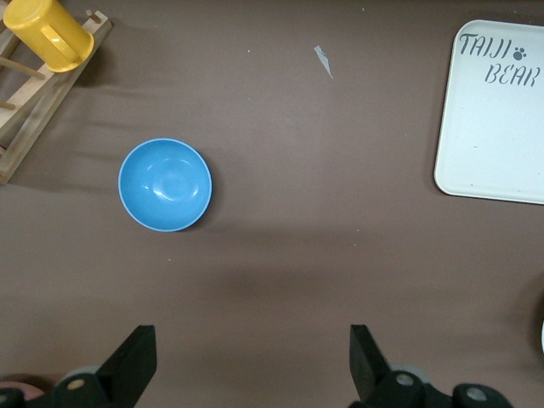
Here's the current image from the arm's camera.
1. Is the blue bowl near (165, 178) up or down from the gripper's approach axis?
Up
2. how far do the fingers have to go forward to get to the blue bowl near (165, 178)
Roughly 35.1 cm
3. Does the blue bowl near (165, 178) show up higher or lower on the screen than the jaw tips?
Higher
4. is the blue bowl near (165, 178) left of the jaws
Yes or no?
Yes
